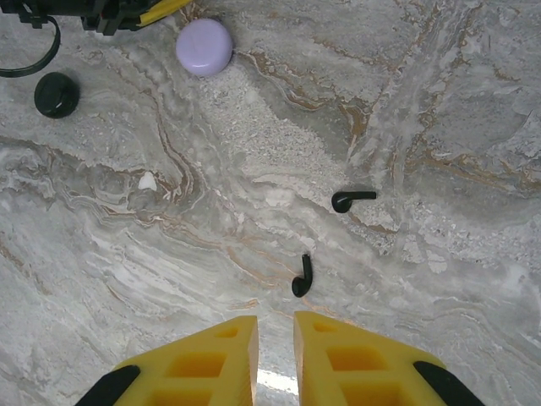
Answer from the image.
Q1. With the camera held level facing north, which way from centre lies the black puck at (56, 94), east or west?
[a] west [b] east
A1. [a] west

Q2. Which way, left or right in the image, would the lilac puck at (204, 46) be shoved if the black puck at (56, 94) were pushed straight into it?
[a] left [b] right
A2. [b] right

